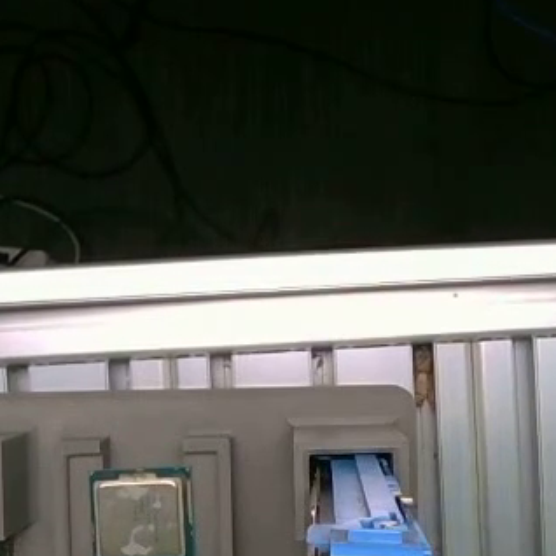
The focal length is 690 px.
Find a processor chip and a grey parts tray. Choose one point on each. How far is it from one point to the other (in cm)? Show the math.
Processor chip: at (140, 507), depth ≈ 25.2 cm
Grey parts tray: at (245, 443), depth ≈ 26.5 cm
Offset across the image ≈ 4.3 cm
Depth offset = 26.5 − 25.2 = 1.3 cm
Distance = √(offset across the image² + depth offset²) = √(4.3² + 1.3²) = 4.5 cm
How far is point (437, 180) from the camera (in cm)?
111.9
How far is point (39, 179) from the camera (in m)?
1.096
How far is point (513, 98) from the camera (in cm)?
112.3
